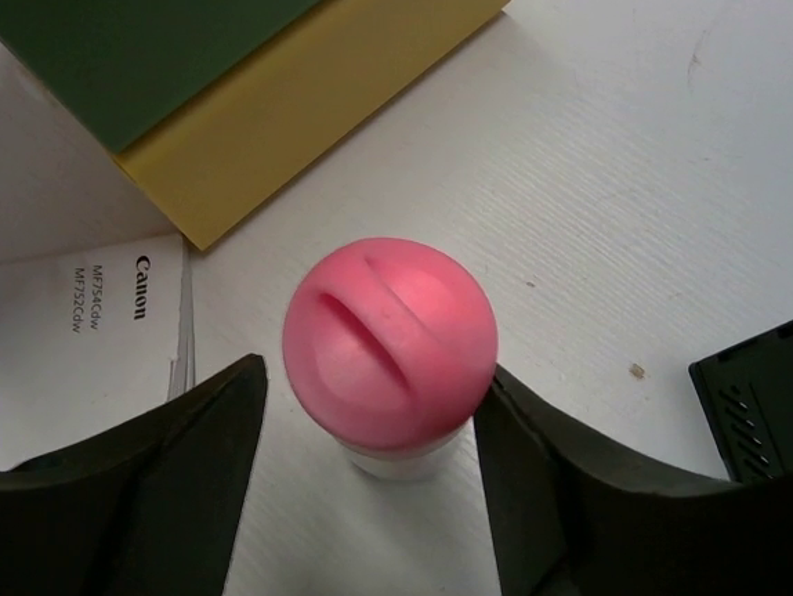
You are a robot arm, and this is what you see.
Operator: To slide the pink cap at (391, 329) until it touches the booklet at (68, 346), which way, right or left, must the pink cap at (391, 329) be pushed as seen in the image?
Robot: left
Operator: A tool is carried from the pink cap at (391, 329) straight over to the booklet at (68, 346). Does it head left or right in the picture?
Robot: left
